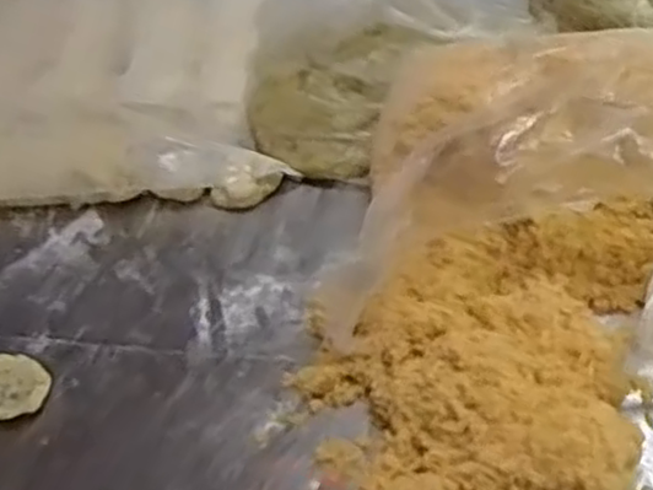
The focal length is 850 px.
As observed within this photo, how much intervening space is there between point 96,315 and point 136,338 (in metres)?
0.041

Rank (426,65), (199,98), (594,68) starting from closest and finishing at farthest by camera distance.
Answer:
(594,68)
(426,65)
(199,98)

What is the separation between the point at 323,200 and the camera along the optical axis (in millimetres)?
732

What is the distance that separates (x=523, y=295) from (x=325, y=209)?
19.9 centimetres

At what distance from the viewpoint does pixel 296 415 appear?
1.999 ft

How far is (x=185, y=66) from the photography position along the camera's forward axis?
0.777 meters

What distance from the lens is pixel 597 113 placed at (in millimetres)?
569

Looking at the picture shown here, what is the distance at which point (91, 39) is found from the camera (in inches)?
30.91

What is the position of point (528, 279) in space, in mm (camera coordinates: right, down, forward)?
(149, 25, 616)

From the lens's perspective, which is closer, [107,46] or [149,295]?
[149,295]

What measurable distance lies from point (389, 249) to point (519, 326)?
10.7 centimetres

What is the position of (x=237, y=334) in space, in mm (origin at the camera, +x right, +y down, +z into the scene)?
(-67, 69, 656)

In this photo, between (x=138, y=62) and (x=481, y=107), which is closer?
(x=481, y=107)

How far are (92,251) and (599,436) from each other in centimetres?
42.7

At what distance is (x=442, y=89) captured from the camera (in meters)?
0.607

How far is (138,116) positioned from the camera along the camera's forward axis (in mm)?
737

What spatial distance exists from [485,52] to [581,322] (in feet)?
0.682

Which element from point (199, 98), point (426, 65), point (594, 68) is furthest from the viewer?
point (199, 98)

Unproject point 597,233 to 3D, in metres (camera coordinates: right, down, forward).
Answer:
(0.199, -0.008, 0.611)

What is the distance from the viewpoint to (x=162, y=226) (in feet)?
2.386

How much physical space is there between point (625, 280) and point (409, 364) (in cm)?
18.1

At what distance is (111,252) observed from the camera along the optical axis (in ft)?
2.338

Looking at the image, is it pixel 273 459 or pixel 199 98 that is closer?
pixel 273 459
